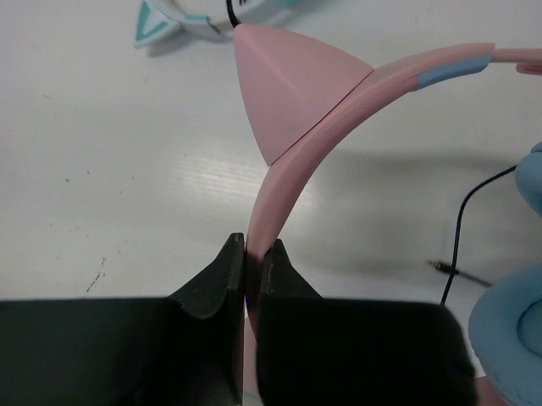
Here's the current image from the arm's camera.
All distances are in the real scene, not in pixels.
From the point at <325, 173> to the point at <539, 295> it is 17.1 centimeters.
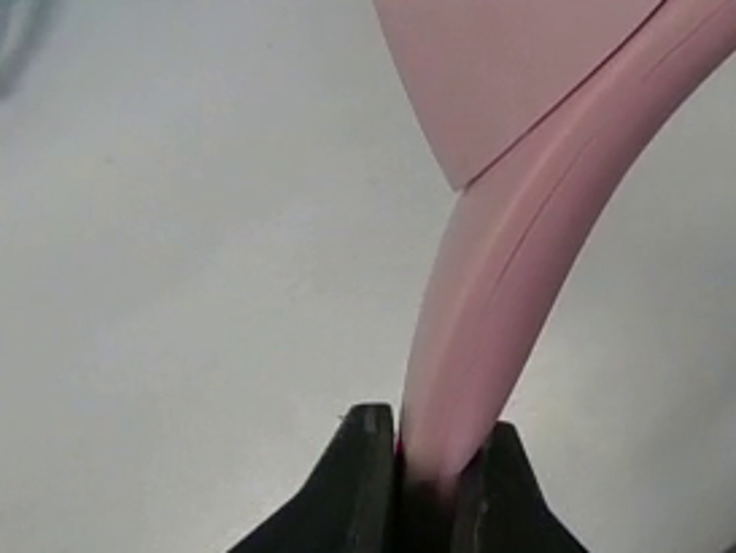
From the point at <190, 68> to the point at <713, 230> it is 21.5 centimeters.
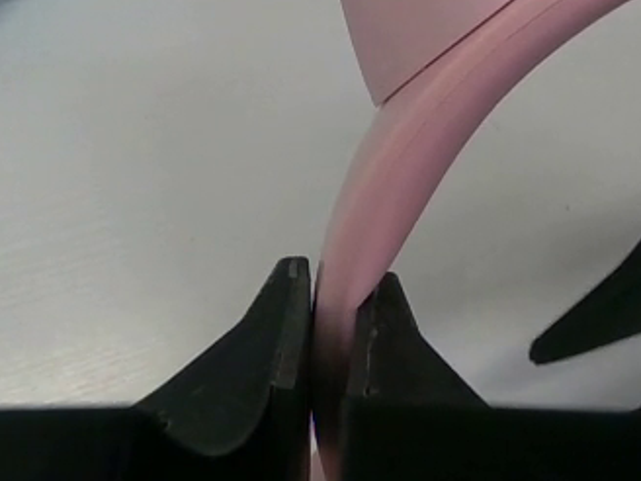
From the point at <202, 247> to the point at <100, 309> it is 5.7 centimeters.
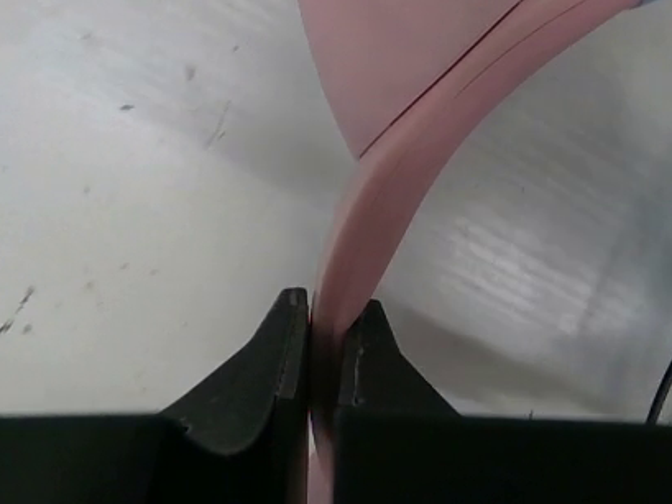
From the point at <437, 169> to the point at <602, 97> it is 6.6 centimeters.
